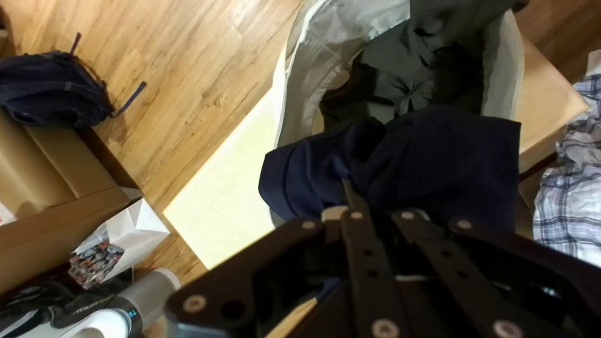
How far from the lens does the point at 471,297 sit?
0.260ft

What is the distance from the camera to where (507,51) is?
0.412m

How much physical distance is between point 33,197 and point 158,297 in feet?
2.353

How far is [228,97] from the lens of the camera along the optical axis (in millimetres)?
1474

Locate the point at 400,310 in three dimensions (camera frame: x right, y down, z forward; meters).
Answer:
(0.021, 0.030, 0.074)

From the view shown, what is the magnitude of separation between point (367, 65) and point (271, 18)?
32.22 inches

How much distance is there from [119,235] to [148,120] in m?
0.561

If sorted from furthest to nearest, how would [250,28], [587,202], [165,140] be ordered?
[165,140]
[250,28]
[587,202]

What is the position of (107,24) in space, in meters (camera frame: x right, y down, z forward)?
(-0.911, -0.680, 1.606)

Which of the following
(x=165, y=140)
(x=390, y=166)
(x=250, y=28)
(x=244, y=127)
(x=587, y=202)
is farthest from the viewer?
(x=165, y=140)

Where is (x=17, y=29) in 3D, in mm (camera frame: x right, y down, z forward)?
(-1508, -741, 1820)

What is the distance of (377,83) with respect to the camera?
0.666 m

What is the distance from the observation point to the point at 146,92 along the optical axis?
1618 mm

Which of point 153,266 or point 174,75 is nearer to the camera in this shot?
point 174,75

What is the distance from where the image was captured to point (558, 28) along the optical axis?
1010mm

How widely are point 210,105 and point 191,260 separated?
0.812 metres

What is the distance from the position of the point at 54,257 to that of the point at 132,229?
330mm

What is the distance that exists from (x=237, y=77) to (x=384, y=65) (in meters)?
0.957

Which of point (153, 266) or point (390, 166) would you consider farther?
point (153, 266)

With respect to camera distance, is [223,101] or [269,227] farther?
[223,101]

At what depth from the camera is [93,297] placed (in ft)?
5.597

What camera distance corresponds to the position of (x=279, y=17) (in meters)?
1.310

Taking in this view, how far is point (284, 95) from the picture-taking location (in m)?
0.468
